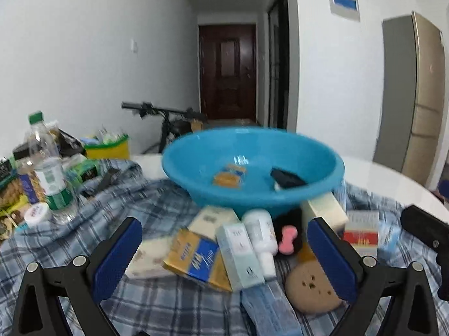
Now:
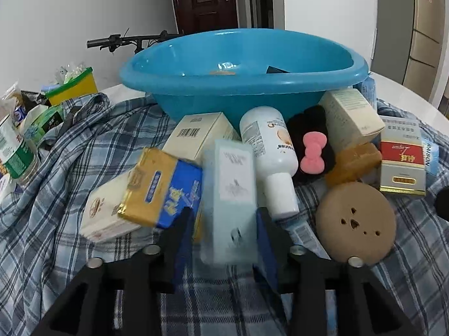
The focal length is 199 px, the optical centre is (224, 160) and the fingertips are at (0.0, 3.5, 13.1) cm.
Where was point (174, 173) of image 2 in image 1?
[198, 245]
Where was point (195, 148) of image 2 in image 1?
[213, 231]
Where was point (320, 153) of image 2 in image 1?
[292, 242]
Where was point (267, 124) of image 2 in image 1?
[260, 222]
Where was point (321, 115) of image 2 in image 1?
[298, 215]
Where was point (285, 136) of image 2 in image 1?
[270, 231]
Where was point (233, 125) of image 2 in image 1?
[238, 216]
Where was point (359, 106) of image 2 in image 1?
[328, 207]
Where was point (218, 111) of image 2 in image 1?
[229, 207]
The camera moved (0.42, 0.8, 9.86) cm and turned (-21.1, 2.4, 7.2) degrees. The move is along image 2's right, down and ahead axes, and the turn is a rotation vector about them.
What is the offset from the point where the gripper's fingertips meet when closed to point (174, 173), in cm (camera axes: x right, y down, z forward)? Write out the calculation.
Match in image 1: (198, 245)
Lens distortion: small
Without the rotation = (198, 245) rotated by (21.1, -2.4, -7.2) degrees = (198, 170)
Disparity in x = 198 - 174 = 24 px
Pixels from centre = 198 - 224 = -26 px
Depth = (focal length * move right - pixels from centre * move ahead) / disparity = (199 * 0.42 - (-26) * 9.86) / 24 = (83.58 - (-256.36)) / 24 = 339.94 / 24 = 14.2 cm
Right of the camera = (x - centre x) * depth / focal length = (174 - 224) * 14.2 / 199 = -3.6 cm
Down from the camera = (y - centre y) * depth / focal length = (173 - 160) * 14.2 / 199 = 0.9 cm
Offset = (right, down, depth) - fingertips = (-3.6, 0.9, 14.2) - (0.0, 3.5, 13.1) = (-3.6, -2.6, 1.1) cm
Would the fingertips close on that exact spot? no
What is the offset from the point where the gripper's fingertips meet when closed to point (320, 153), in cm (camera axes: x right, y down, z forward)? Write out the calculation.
Match in image 1: (292, 242)
Lens distortion: too large to triangulate
Depth by eye ≈ 14.0 cm
Right of the camera ≈ 7.4 cm
Down from the camera ≈ -0.5 cm
Offset = (right, down, depth) - fingertips = (7.4, -0.5, 14.0) - (0.0, 3.5, 13.1) = (7.4, -4.0, 0.9) cm
Would the fingertips close on that exact spot? no
